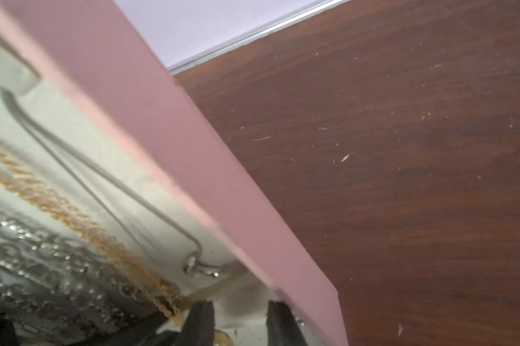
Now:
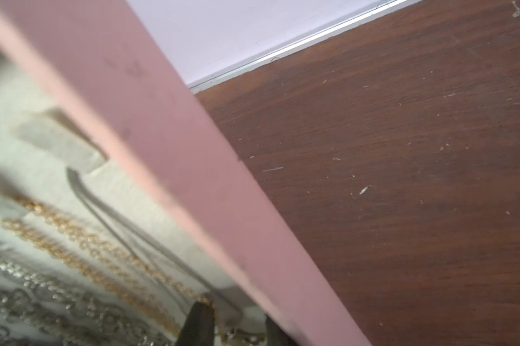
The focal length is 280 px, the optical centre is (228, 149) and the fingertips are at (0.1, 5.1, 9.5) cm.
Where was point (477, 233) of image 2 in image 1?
[448, 196]
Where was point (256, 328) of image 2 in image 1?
[215, 261]
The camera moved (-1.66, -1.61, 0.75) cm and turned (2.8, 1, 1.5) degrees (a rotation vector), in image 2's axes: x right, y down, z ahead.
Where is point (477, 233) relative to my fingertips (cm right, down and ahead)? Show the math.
Same point in image 1: (448, 196)
Lens distortion: small
With the camera's turn undone = (448, 196) rotated by (-2.8, -1, -1.5) degrees = (443, 204)
Parallax in x = 443 - 477 = -34 px
Pixels from centre = 443 - 228 = 215 px
Depth = (focal length * move right - pixels from centre * move ahead) / parallax = (280 * (-1.66) - 215 * 0.75) / (-34) = (-464.8 - 161.25) / (-34) = -626.05 / (-34) = 18.4 cm
Right of the camera: about 16.3 cm
Down from the camera: about 5.2 cm
From the fingertips = (right, down, depth) - fingertips = (16.3, 5.2, 18.4) - (0.1, 5.1, 9.5) = (16.2, 0.1, 8.9) cm
Would the fingertips close on that exact spot? no
